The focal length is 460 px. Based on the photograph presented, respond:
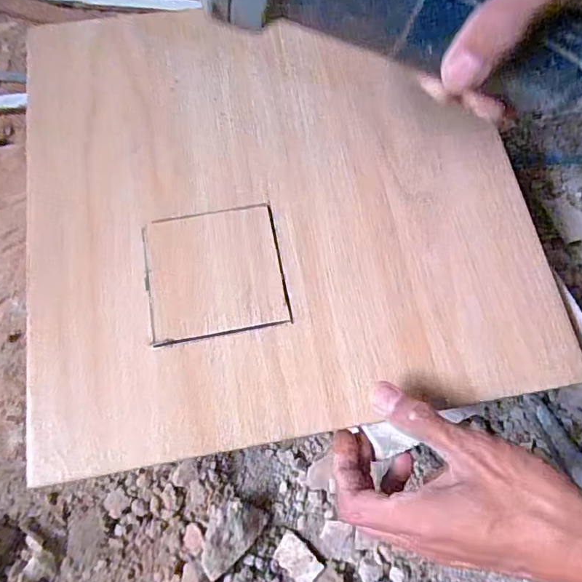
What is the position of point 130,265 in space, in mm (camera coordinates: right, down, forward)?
(-121, -20, 352)

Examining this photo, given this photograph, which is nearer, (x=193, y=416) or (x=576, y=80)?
(x=576, y=80)

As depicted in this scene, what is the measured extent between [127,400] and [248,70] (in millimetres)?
287

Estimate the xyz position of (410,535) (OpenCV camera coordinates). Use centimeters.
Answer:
(6.8, 14.0, 26.6)

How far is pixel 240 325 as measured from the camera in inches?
13.44

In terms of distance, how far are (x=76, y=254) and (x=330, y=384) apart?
21.5cm

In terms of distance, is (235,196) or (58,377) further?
(235,196)

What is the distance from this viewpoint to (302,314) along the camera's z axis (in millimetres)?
345

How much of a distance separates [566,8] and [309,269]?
8.52 inches

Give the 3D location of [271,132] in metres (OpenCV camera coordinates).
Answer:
(-0.016, -0.134, 0.393)

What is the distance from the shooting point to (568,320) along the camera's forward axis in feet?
1.148

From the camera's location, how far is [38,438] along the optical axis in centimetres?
31.8

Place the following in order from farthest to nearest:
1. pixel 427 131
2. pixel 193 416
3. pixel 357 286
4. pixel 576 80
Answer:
pixel 427 131
pixel 357 286
pixel 193 416
pixel 576 80

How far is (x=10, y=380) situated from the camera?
33.9 cm

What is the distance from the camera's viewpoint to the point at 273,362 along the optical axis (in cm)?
33.5

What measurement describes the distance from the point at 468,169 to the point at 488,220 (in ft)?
0.162

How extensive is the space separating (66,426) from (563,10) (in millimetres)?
371

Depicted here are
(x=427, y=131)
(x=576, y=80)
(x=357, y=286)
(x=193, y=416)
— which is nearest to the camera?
(x=576, y=80)

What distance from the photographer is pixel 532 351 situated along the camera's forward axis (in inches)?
13.36

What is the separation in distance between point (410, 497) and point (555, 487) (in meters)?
0.079

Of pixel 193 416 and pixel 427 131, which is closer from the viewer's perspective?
pixel 193 416

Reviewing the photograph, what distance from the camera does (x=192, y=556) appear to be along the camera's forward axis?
0.373 m

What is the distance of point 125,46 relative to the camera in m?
0.414
